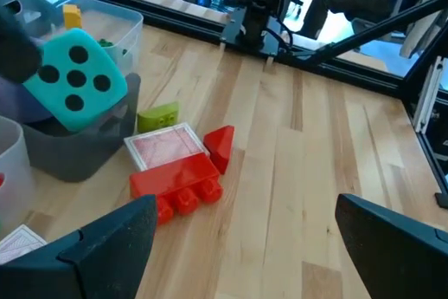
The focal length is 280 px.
- How far off are the gripper fingertips from the purple die? Use cm.
- 34.3 cm.
